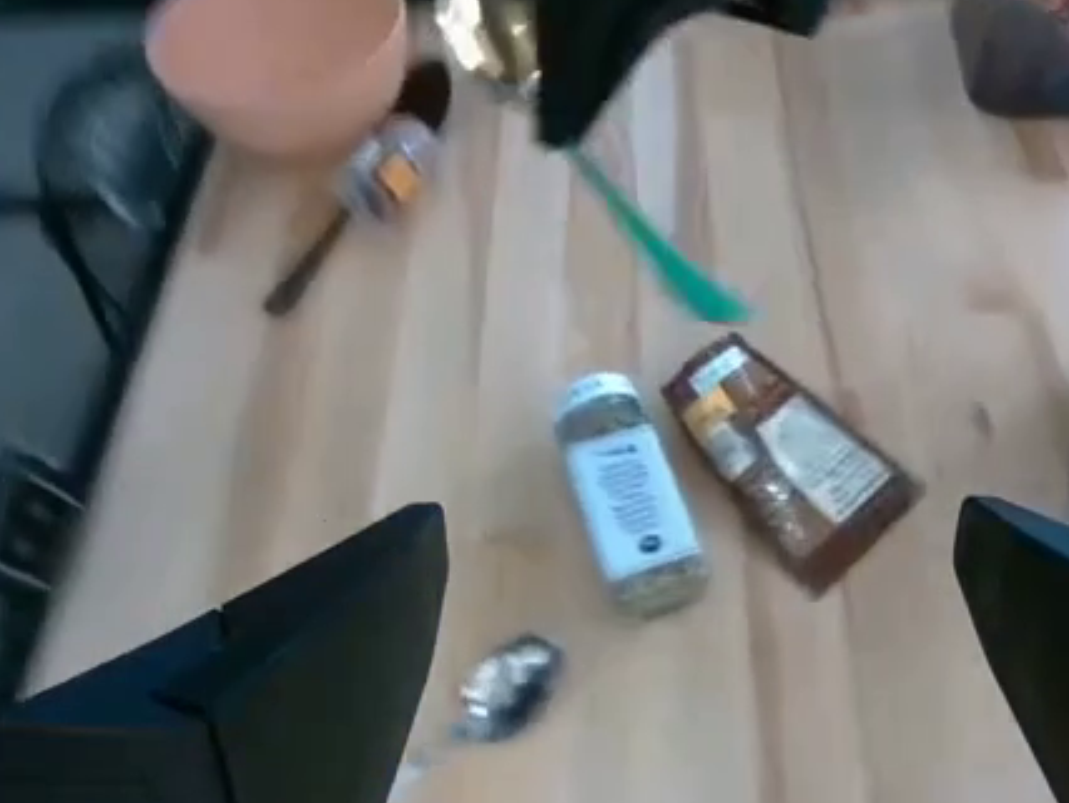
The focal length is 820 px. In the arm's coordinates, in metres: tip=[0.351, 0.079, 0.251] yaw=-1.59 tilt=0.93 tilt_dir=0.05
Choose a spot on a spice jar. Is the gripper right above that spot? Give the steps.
Spice jar: pixel (623, 478)
Spot straight below the gripper: (727, 795)
Offset right in the picture: about -0.037 m
Offset up in the picture: about 0.120 m
Picture right, in the arm's axes = (cos(yaw), sin(yaw)) = (cos(-1.59), sin(-1.59)) = (-0.019, -1.000)
Picture up, in the arm's axes = (-sin(yaw), cos(yaw)) = (1.000, -0.019)
Move = offset right * picture right + offset up * picture up = -0.037 * (-0.019, -1.000) + 0.120 * (1.000, -0.019) = (0.121, 0.035) m
Goal = tip + move = (0.351, 0.079) + (0.121, 0.035) = (0.472, 0.114) m
Length of the move = sqrt(0.121^2 + 0.035^2) = 0.126 m
Lined up (within 0.02 m)? 0.126 >= 0.02, so no
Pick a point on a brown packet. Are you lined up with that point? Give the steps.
Brown packet: pixel (824, 488)
Spot straight below the gripper: (727, 795)
Offset right in the picture: about 0.053 m
Offset up in the picture: about 0.133 m
Picture right, in the arm's axes = (cos(yaw), sin(yaw)) = (cos(-1.59), sin(-1.59)) = (-0.019, -1.000)
Picture up, in the arm's axes = (-sin(yaw), cos(yaw)) = (1.000, -0.019)
Move = offset right * picture right + offset up * picture up = 0.053 * (-0.019, -1.000) + 0.133 * (1.000, -0.019) = (0.132, -0.056) m
Goal = tip + move = (0.351, 0.079) + (0.132, -0.056) = (0.483, 0.023) m
Length of the move = sqrt(0.132^2 + (-0.056)^2) = 0.143 m
Lined up (within 0.02 m)? 0.143 >= 0.02, so no
